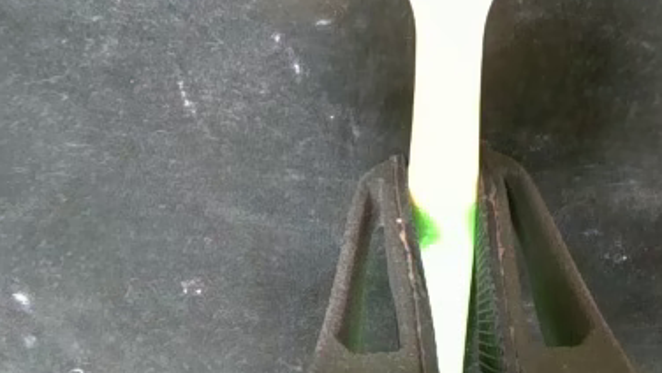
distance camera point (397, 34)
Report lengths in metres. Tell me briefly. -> The range from the camera to point (397, 34) is 0.108 m.
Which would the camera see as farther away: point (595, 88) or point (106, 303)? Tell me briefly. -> Between point (595, 88) and point (106, 303), the object deeper in the scene is point (106, 303).
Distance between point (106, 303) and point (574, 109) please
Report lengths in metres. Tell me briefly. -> From point (106, 303) to point (574, 109) it is 0.119 m.
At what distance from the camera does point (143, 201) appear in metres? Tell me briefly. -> From the viewpoint of this photo, point (143, 201) is 0.130 m away.
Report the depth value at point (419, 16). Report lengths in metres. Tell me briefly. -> The distance from the camera to point (419, 16) is 0.094 m.
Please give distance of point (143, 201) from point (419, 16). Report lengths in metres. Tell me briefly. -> Point (419, 16) lies at a distance from point (143, 201) of about 0.074 m.
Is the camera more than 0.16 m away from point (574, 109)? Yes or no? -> No
